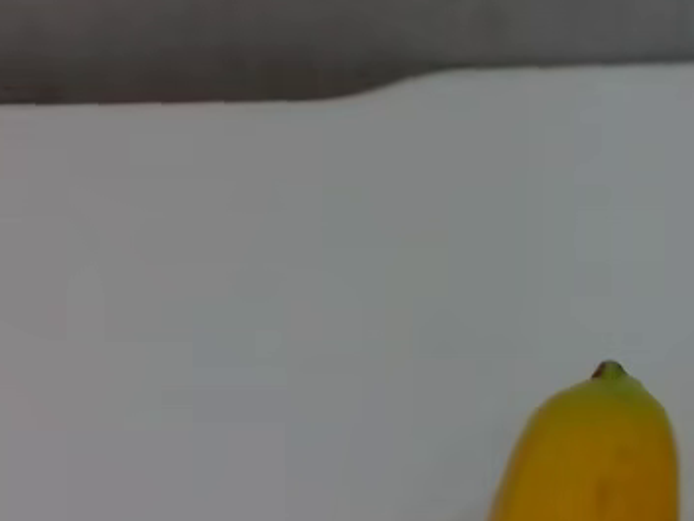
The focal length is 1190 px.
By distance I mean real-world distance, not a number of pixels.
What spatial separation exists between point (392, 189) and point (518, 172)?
4.4cm

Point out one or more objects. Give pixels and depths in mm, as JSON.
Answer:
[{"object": "table", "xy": [54, 386], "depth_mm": 374}]

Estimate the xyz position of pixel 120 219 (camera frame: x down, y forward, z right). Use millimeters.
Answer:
(-15, 419, -80)

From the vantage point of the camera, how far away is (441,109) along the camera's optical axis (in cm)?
43.8

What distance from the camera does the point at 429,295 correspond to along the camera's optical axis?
0.389m

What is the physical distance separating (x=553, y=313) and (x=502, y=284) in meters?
0.020

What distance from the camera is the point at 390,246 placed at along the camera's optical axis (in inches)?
15.87

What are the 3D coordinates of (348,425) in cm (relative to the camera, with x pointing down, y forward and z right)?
(5.0, 35.9, 0.1)

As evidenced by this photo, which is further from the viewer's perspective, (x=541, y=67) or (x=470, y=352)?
(x=541, y=67)

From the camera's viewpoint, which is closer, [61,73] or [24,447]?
[24,447]

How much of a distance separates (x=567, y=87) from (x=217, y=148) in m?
0.130

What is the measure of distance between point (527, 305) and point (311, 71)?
0.148 m

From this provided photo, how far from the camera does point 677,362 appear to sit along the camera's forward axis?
36.9 centimetres

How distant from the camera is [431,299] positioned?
38.8 cm

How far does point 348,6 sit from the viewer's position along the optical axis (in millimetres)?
460

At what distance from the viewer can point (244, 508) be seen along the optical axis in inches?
13.54

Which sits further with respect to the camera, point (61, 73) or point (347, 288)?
point (61, 73)

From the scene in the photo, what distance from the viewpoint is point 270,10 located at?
466mm
